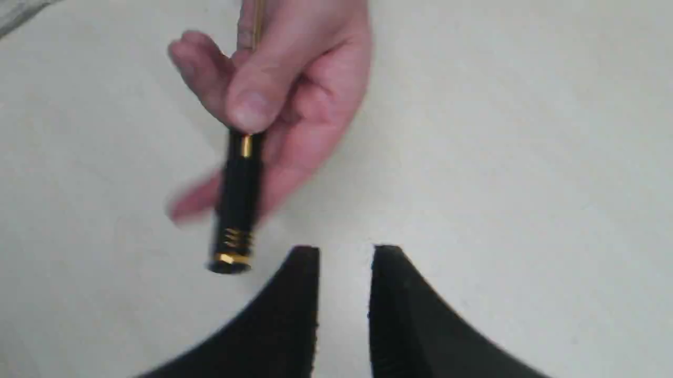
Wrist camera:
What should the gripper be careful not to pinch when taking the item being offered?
The person's fingers
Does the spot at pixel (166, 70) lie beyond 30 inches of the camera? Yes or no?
No.
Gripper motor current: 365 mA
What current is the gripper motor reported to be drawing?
The gripper motor is drawing 365 mA.
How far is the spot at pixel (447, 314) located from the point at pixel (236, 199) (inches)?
Approx. 4.5 inches.
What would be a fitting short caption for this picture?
Hand holding a black-and-gold object near a gripper
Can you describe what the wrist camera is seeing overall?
A person's hand reaches in from the top, holding a slim black object with gold-coloured bands over a plain, pale surface. Two dark gripper fingers stick up from the bottom edge of the view. The moving hand looks slightly blurred.
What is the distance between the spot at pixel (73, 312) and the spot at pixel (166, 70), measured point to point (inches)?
Approx. 7.5 inches.
